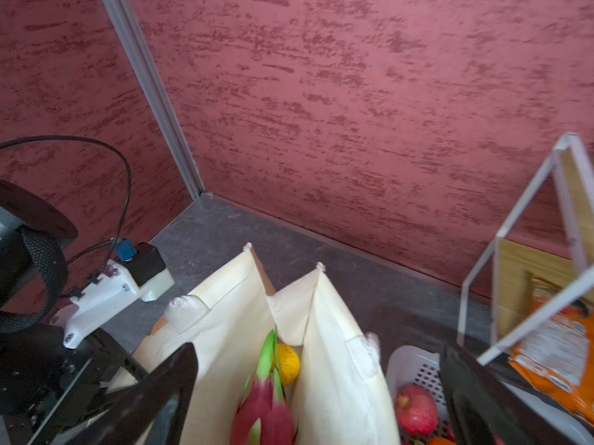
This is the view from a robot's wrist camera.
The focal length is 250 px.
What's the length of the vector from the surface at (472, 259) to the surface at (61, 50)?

87.9 centimeters

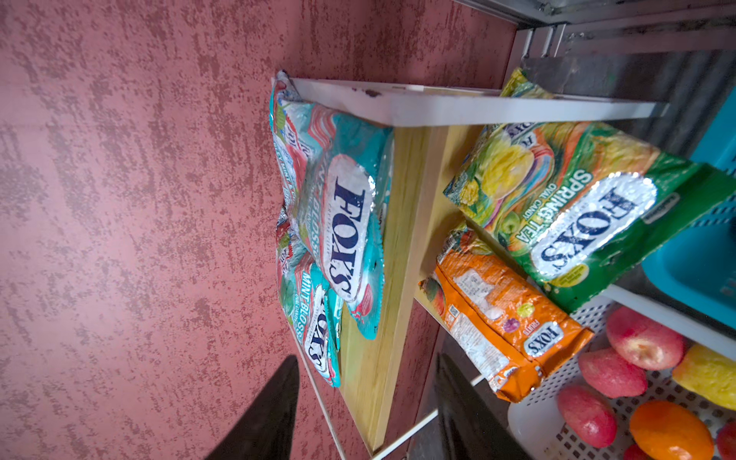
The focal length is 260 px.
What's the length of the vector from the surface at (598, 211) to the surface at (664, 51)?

22.5 centimeters

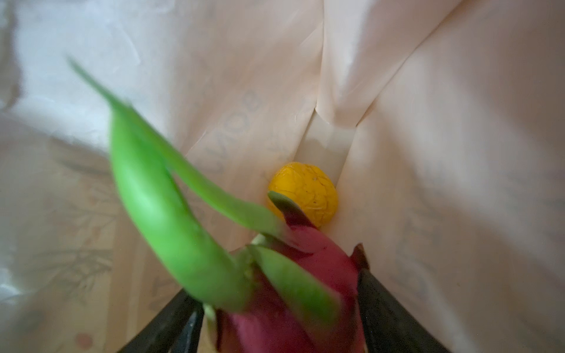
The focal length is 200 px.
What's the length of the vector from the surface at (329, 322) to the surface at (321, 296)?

1.1 centimeters

